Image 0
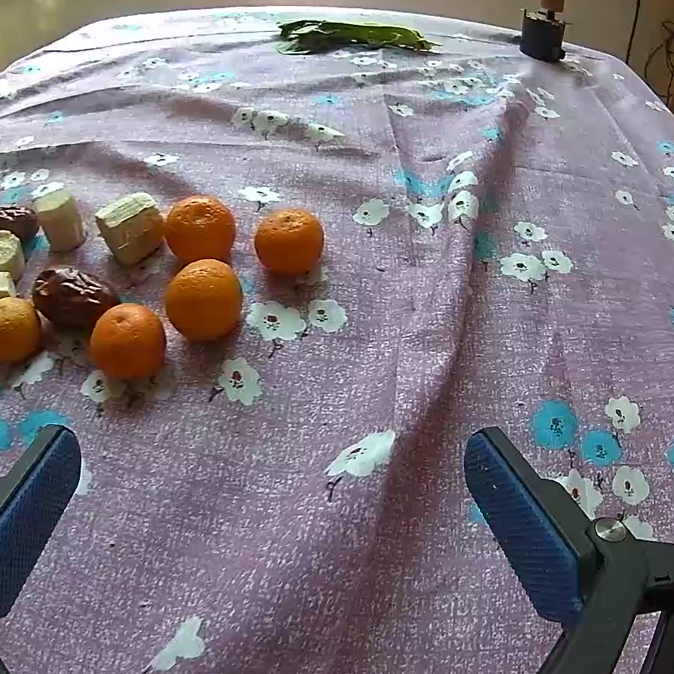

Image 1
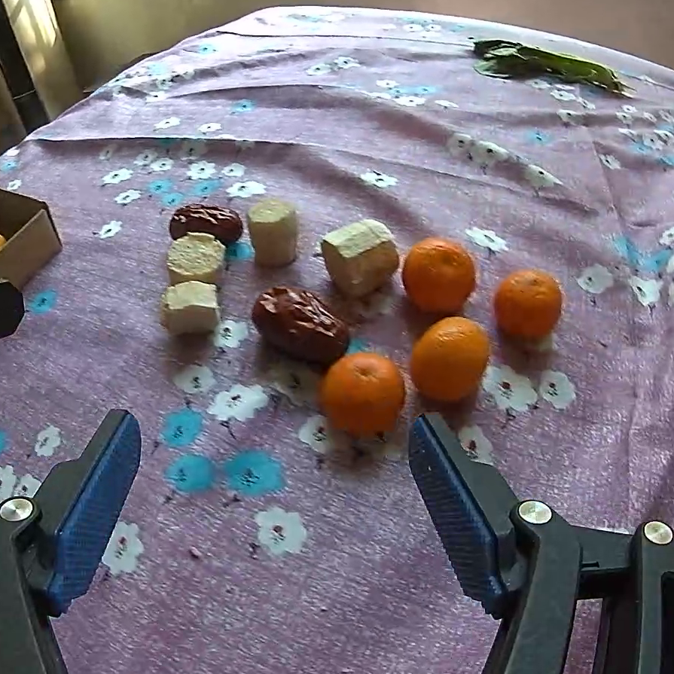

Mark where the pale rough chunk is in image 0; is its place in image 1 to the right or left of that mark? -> right
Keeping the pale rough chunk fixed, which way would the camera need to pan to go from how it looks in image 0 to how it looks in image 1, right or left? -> left
